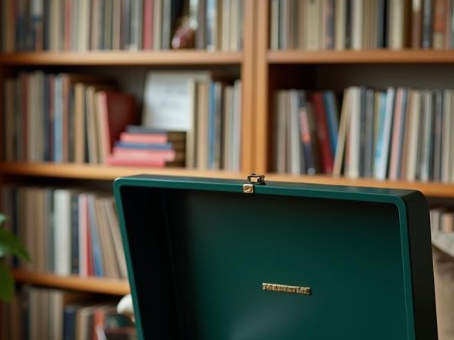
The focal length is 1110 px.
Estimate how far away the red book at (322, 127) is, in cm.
338.5
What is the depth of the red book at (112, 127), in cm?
378.1
